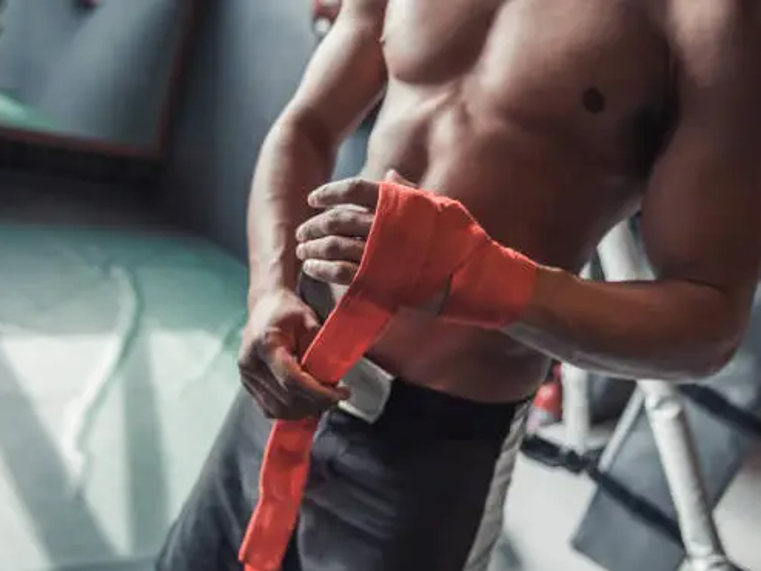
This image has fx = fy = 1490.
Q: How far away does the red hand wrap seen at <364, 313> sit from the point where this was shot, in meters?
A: Approximately 1.78 meters.
